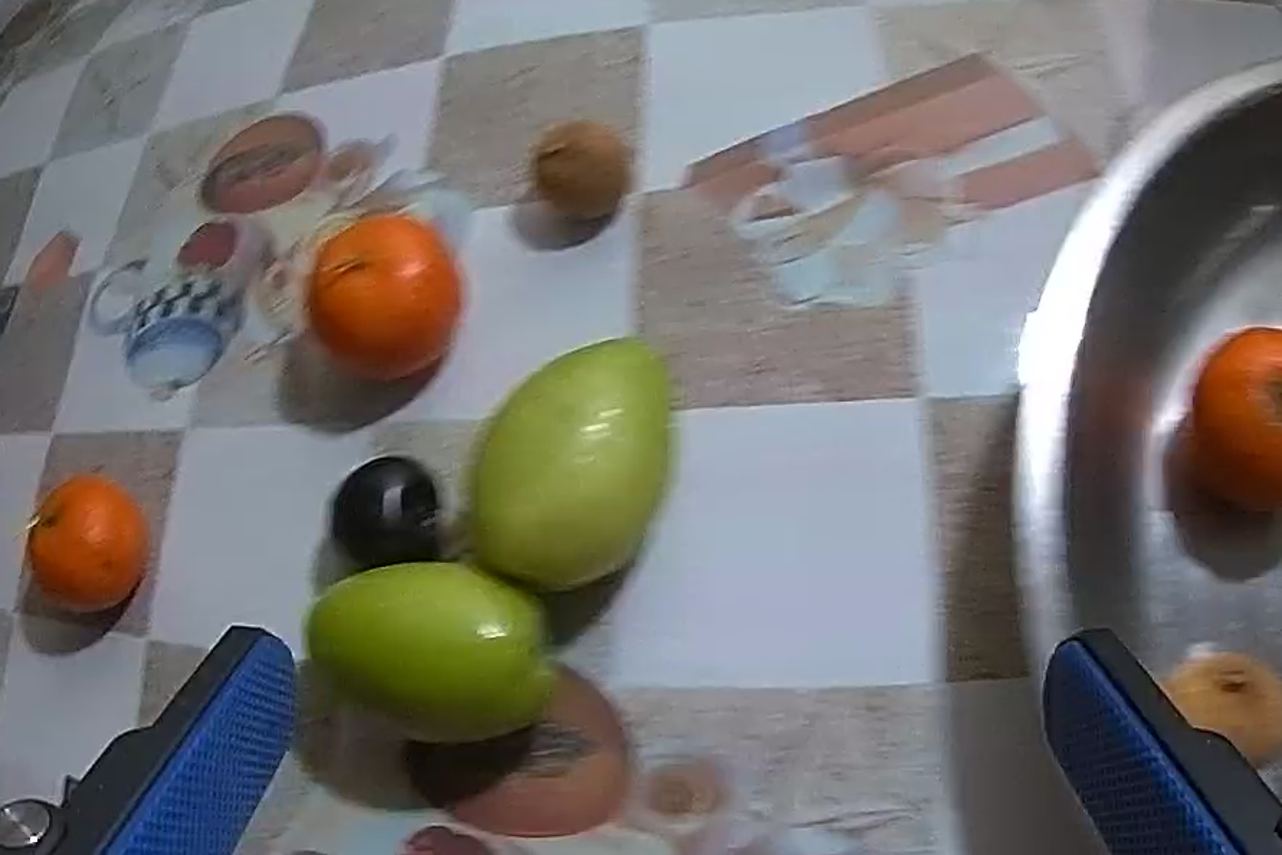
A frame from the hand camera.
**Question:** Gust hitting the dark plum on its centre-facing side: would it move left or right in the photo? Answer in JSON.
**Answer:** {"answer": "left"}

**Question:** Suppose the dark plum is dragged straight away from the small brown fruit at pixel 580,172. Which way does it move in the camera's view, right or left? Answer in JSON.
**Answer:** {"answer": "left"}

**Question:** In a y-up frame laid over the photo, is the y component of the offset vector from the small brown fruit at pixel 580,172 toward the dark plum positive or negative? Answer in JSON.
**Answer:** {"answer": "negative"}

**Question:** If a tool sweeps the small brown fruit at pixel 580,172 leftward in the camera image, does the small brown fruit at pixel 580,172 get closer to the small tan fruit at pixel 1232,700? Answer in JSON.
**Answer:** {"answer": "no"}

